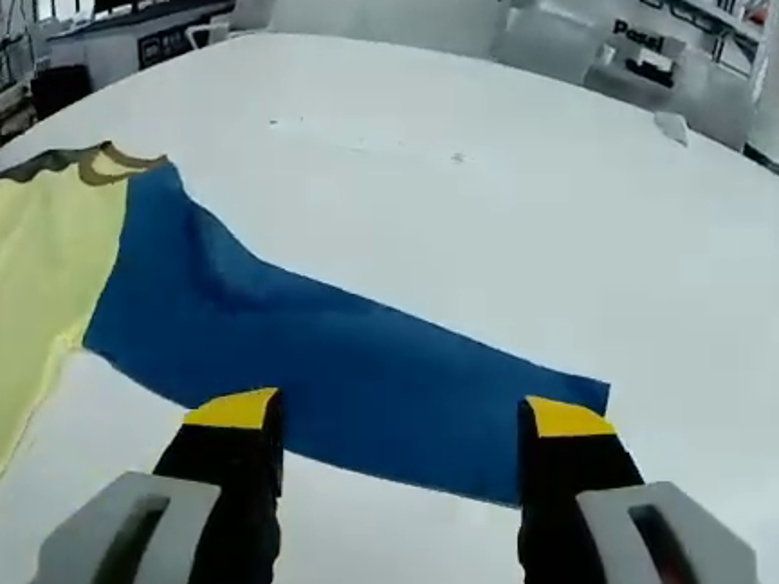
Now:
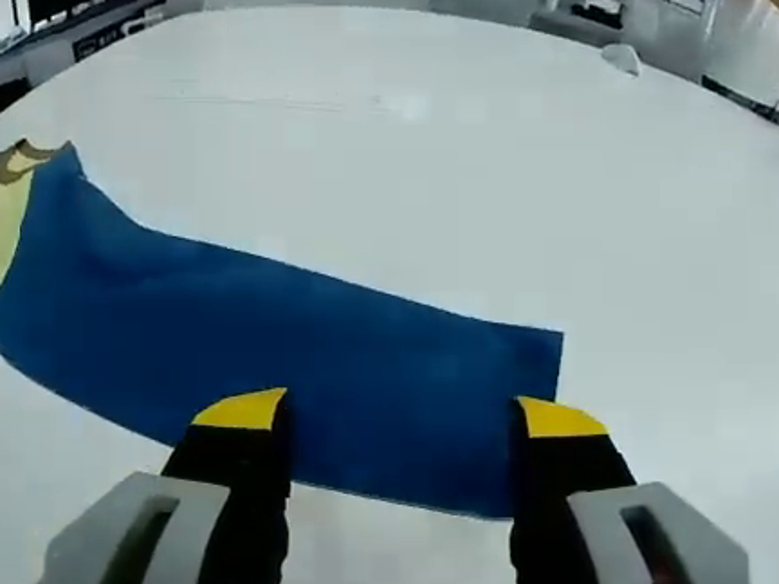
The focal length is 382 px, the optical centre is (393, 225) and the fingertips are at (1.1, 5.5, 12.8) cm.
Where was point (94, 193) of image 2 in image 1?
[203, 218]
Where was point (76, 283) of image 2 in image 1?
[183, 301]
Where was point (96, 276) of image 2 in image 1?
[204, 297]
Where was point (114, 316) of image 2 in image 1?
[230, 339]
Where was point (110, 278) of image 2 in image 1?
[220, 301]
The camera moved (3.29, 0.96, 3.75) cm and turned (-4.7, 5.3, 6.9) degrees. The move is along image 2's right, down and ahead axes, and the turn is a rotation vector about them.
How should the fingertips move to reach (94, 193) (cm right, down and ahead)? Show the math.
Match in image 1: (203, 218)
Lens distortion: too large to triangulate
Depth ≈ 20.0 cm
Right of the camera ≈ -20.3 cm
Down from the camera ≈ -2.2 cm
Offset = (right, down, depth) - fingertips = (-20.3, -2.2, 20.0) - (1.1, 5.5, 12.8) = (-21.4, -7.7, 7.2) cm
Would the fingertips close on that exact spot? no
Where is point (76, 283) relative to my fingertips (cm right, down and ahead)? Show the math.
Match in image 1: (183, 301)
Lens distortion: too large to triangulate
Depth ≈ 15.8 cm
Right of the camera ≈ -17.9 cm
Down from the camera ≈ 3.3 cm
Offset = (right, down, depth) - fingertips = (-17.9, 3.3, 15.8) - (1.1, 5.5, 12.8) = (-19.0, -2.2, 3.0) cm
Would the fingertips close on that exact spot? no
